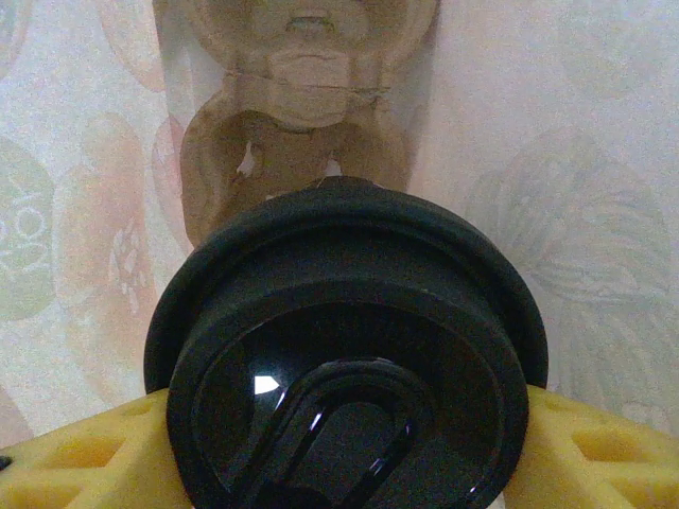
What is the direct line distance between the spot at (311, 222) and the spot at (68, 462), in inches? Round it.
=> 2
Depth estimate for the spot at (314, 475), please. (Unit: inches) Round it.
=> 3
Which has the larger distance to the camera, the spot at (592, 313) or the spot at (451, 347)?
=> spot at (592, 313)
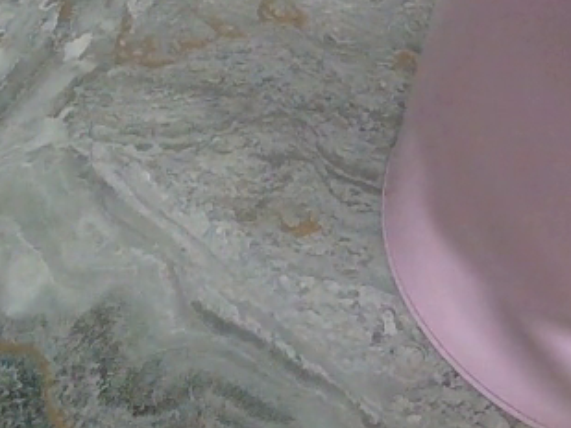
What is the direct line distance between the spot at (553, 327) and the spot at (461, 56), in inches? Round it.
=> 2
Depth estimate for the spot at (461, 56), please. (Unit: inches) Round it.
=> 5
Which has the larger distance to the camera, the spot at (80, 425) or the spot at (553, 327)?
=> spot at (80, 425)
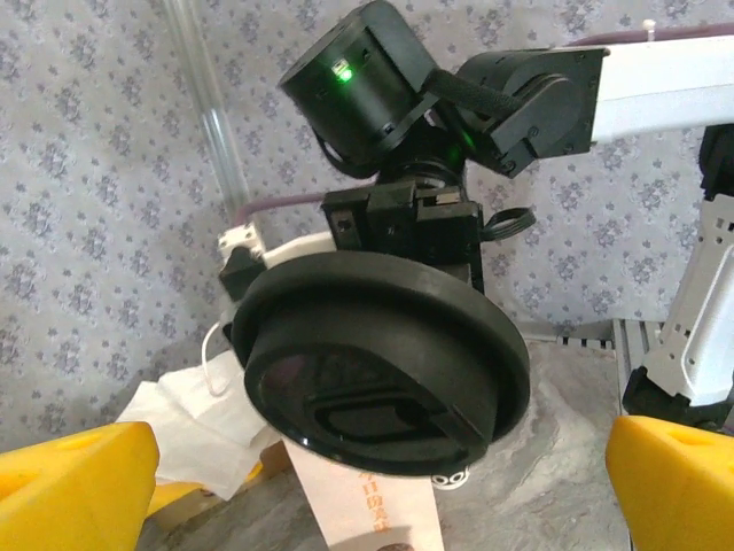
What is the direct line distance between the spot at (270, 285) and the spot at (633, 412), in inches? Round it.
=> 20
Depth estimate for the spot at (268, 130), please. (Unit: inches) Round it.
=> 34
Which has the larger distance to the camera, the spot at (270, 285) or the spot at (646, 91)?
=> spot at (646, 91)
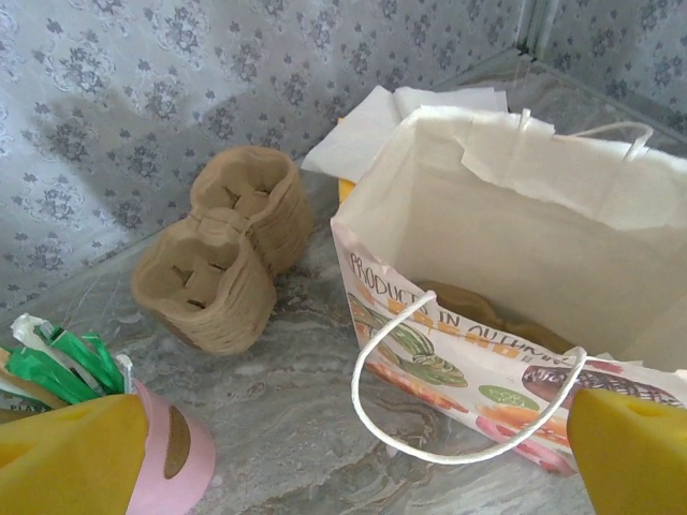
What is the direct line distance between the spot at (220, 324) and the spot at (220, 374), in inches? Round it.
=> 4
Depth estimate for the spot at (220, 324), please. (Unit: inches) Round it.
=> 15
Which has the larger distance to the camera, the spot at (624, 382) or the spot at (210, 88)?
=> spot at (210, 88)
